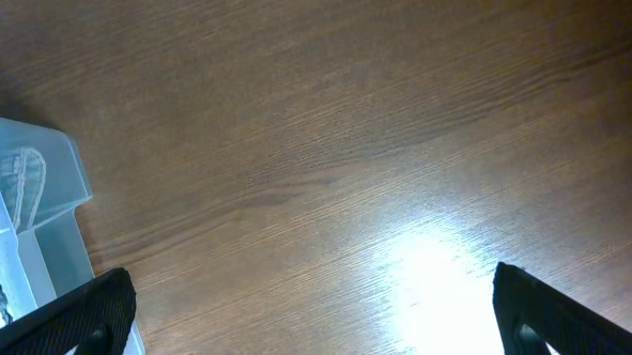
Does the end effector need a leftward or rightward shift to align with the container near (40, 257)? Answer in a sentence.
In this image, the container sits on the gripper's left.
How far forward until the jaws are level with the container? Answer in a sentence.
The gripper's remaining advance to be level with the container is 9.4 cm.
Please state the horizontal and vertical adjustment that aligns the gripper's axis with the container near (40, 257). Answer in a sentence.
Move the gripper 15.9 cm to the left and 7.0 cm down.
